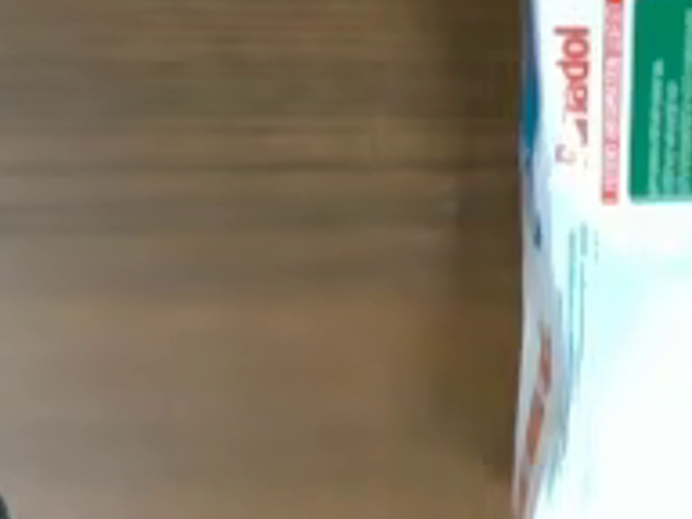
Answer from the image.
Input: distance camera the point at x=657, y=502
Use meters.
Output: Roughly 0.205 metres
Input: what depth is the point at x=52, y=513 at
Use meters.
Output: Roughly 0.258 metres
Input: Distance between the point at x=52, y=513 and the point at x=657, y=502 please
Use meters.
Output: Roughly 0.123 metres
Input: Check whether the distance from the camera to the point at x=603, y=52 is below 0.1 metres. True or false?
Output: False
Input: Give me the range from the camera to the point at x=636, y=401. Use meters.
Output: Roughly 0.194 metres
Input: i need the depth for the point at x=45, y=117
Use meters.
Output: Roughly 0.214 metres
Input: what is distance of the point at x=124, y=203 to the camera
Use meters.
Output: Roughly 0.221 metres
